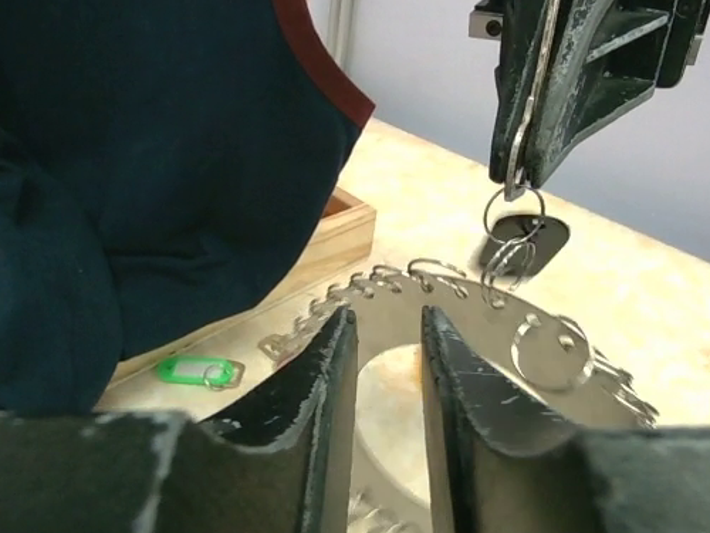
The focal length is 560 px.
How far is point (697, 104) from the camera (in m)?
0.628
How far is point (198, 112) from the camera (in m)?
0.297
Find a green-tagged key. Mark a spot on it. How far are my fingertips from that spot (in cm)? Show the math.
Where the fingertips would meet: at (389, 319), depth ~ 14.9 cm
Green-tagged key: at (203, 371), depth ~ 37.1 cm
Ahead = object depth - fingertip depth = 37.1 - 14.9 = 22.2 cm
Right of the fingertips ~ -12.3 cm
Down from the fingertips ~ 6.3 cm
Distance = sqrt(ahead**2 + right**2 + down**2) = sqrt(22.2**2 + (-12.3)**2 + 6.3**2) = 26.1 cm
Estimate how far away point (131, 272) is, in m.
0.345
